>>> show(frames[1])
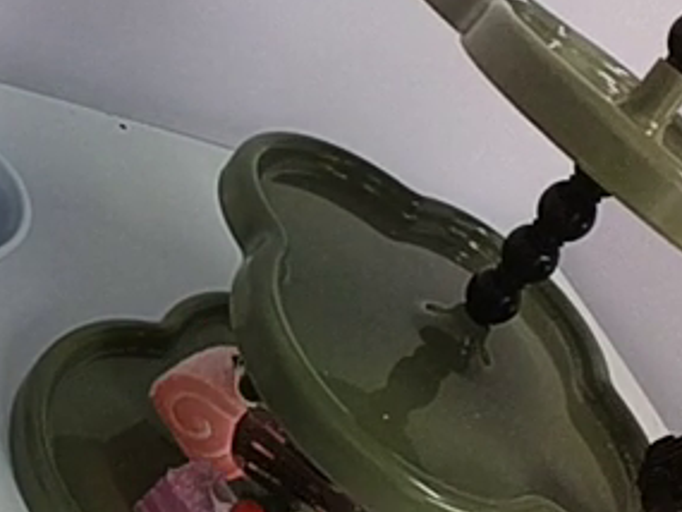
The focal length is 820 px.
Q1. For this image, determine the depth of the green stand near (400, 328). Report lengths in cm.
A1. 31.4 cm

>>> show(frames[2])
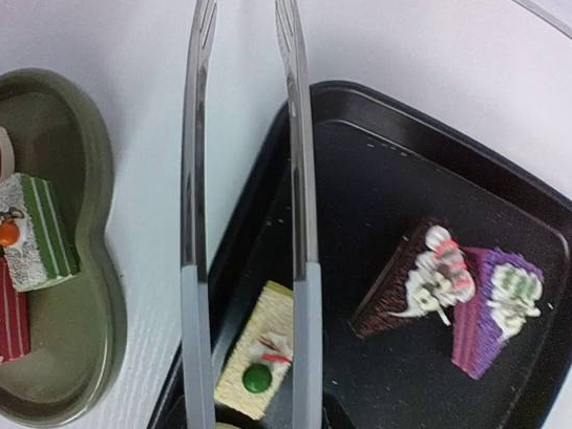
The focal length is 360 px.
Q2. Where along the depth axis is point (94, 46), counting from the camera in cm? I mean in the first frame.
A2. 54.9 cm

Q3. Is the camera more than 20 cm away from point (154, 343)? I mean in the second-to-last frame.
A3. Yes

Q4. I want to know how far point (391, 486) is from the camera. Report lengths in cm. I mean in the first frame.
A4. 22.9 cm

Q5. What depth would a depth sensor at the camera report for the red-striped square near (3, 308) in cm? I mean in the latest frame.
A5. 16.6 cm

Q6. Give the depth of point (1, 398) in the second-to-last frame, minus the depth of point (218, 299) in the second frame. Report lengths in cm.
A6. 15.0 cm

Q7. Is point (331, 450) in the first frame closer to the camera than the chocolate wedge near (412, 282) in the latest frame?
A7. No

